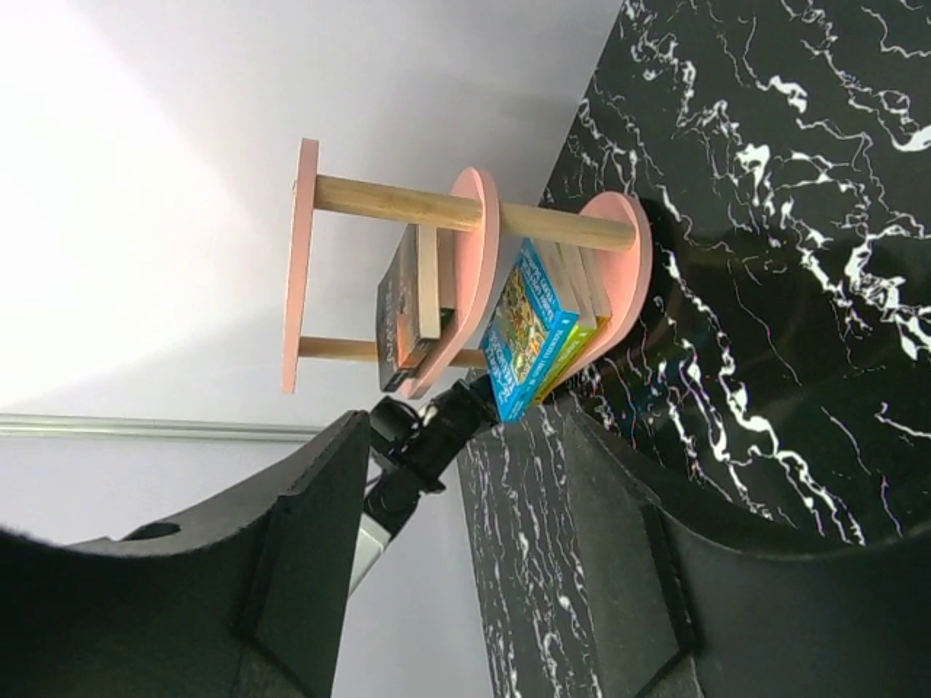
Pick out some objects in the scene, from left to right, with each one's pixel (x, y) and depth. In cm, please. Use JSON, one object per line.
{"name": "dark brown book", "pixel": [390, 375], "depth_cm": 68.0}
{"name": "yellow book", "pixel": [586, 325], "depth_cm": 59.6}
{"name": "yellow book", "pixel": [594, 288], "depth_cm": 62.5}
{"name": "pink wooden book rack", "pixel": [614, 224], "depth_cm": 57.5}

